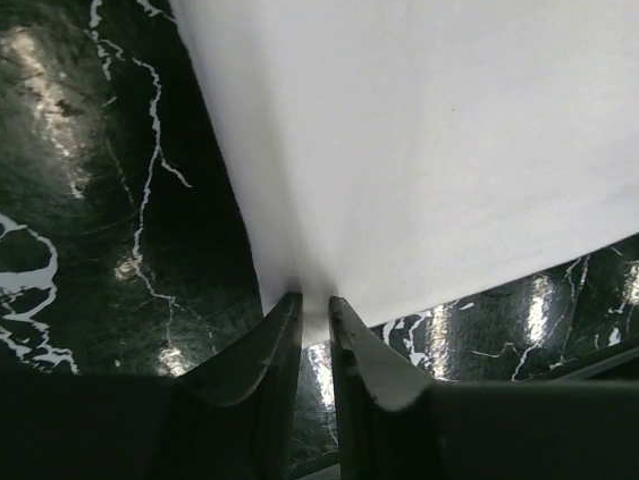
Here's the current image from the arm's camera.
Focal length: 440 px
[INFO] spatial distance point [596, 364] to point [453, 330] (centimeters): 11
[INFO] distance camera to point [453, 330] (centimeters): 19
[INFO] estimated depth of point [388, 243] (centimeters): 14
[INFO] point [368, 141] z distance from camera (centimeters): 12
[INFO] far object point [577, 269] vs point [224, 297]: point [577, 269]
